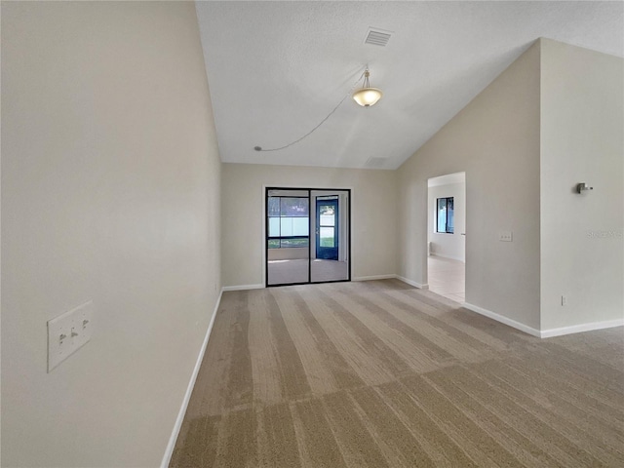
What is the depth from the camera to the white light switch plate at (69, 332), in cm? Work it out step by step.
Opposite edges: (91, 301), (47, 372)
Actual span parallel to the image plane ≈ 21.4 cm
Span in the image = sqrt((91 - 47)^2 + (372 - 301)^2) = 84 px
Focal length ≈ 260 px
Depth = focal length * actual span / span in the image = 260 * 21.4 / 84 = 66.2 cm
